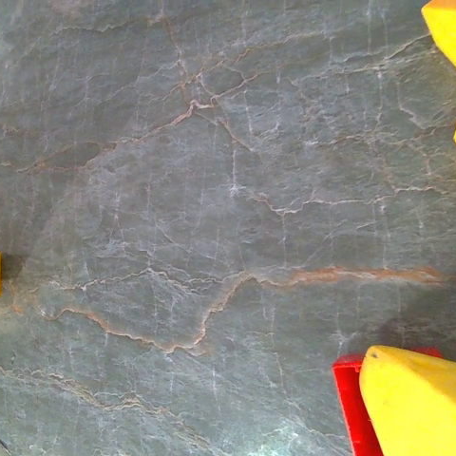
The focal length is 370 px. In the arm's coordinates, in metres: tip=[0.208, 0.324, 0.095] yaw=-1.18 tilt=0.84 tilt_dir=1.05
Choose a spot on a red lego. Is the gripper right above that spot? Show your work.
Red lego: pixel (348, 404)
Going straight down, the gripper lands at: (279, 335)
Gap right in the picture ≈ 0.029 m
Gap up in the picture ≈ -0.018 m
Picture right, in the arm's axes = (cos(yaw), sin(yaw)) = (cos(-1.18), sin(-1.18)) = (0.381, -0.925)
Picture up, in the arm's axes = (-sin(yaw), cos(yaw)) = (0.925, 0.381)
Move = gap right × picture right + gap up × picture up = 0.029 × (0.381, -0.925) + (-0.018) × (0.925, 0.381) = (-0.006, -0.034) m
New position = tip + move = (0.208, 0.324) + (-0.006, -0.034) = (0.202, 0.290) m
Distance to move = √((-0.006)² + (-0.034)²) = 0.035 m
Lined up (within 0.02 m)? 0.035 ≥ 0.02, so no
